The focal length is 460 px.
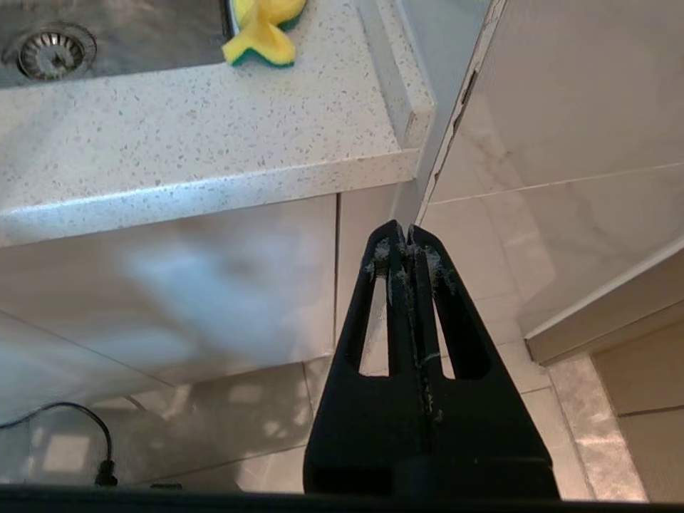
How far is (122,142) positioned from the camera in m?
0.306

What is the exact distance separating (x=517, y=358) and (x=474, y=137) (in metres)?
0.876

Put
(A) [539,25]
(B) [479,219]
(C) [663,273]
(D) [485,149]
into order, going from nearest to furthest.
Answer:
1. (A) [539,25]
2. (D) [485,149]
3. (B) [479,219]
4. (C) [663,273]

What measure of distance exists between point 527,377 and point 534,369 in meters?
0.026

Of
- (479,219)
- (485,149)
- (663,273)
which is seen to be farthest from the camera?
(663,273)

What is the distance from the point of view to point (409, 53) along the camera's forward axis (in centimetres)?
28.4

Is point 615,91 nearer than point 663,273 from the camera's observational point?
Yes

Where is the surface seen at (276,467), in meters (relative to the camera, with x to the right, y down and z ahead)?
(-0.132, 0.438, 0.956)

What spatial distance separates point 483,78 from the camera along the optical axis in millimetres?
231

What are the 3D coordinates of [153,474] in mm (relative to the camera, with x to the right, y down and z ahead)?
(-379, 441, 941)

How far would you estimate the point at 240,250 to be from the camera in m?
0.430

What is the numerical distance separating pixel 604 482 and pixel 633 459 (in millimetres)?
87

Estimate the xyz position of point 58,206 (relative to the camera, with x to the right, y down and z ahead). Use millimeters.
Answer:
(-172, -30, 288)

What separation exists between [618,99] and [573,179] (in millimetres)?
97

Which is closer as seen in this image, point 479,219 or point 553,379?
point 479,219

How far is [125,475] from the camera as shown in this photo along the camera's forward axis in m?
0.938

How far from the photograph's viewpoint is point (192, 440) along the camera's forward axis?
0.959m

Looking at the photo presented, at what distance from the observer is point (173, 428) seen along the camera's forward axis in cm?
96.3

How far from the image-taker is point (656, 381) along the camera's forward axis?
85.5cm

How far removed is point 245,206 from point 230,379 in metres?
0.728

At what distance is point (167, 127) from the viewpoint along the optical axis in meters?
0.311

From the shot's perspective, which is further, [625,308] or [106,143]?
[625,308]

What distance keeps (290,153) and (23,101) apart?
18.5 cm
